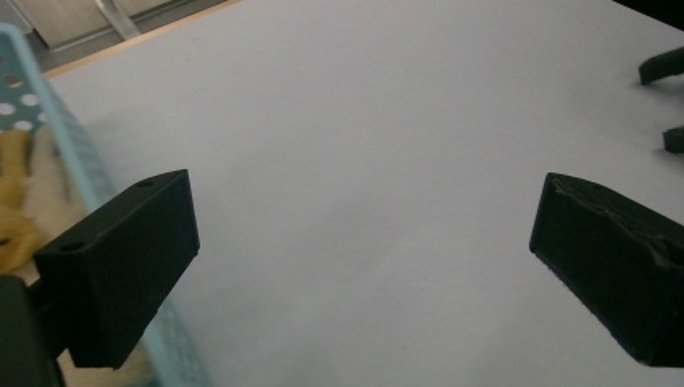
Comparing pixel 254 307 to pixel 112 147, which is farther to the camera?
pixel 112 147

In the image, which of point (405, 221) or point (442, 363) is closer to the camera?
point (442, 363)

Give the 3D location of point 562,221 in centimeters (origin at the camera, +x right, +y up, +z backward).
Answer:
(5.1, -0.7, -7.9)

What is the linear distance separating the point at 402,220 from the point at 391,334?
0.075 metres

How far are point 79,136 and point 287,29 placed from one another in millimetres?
218

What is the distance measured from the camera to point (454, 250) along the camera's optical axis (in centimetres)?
22.8

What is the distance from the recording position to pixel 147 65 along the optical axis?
31.5 cm

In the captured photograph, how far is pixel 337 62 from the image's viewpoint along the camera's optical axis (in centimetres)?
32.6

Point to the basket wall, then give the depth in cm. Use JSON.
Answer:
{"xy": [73, 162], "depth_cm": 15.3}

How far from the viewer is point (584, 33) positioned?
1.209 ft

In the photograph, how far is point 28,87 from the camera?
22.9 cm

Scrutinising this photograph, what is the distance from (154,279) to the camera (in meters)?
0.073

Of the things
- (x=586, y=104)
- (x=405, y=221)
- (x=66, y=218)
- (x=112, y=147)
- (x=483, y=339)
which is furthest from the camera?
(x=586, y=104)

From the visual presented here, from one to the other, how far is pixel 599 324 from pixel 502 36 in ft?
0.932

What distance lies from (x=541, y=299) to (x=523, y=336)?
0.028 m

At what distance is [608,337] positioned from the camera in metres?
0.203

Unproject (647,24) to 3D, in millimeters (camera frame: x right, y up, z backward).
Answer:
(341, 187, -386)

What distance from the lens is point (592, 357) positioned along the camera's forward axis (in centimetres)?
19.7
